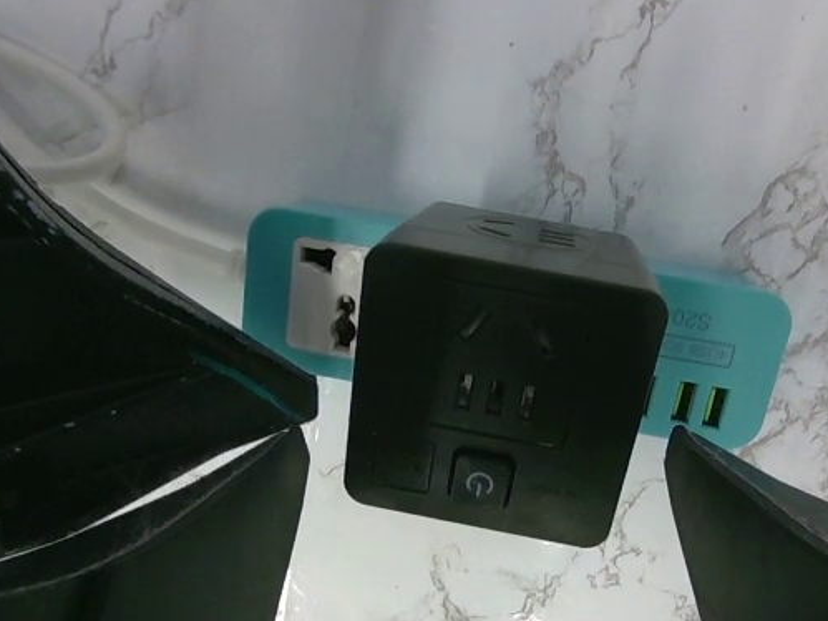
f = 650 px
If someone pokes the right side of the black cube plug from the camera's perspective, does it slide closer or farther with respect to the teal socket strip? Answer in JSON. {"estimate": "farther"}
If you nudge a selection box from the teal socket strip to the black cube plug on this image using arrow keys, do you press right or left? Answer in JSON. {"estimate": "left"}
